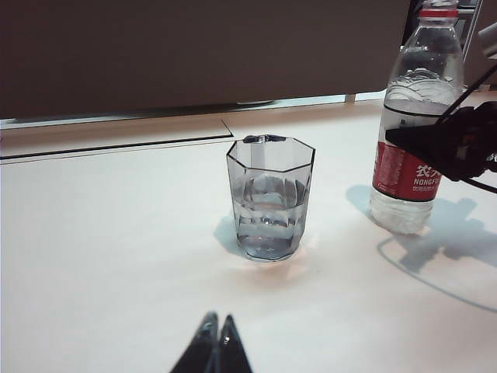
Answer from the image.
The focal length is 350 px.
Before grasping the bottle at pixel x=415, y=85, what lateral and vertical alignment move is needed?
Right 5.9 in and up 0.2 in.
With 7 in more along my pointing direction, would I still be short of the bottle at pixel x=415, y=85? (Y/N)
Y.
Where does the faceted grey mug at pixel x=269, y=202 sit laterally compared with the fingertips?
Right 0.8 in.
Measured only along the gripper's pointing direction, how far away from the fingertips is the faceted grey mug at pixel x=269, y=202?
7.7 in.
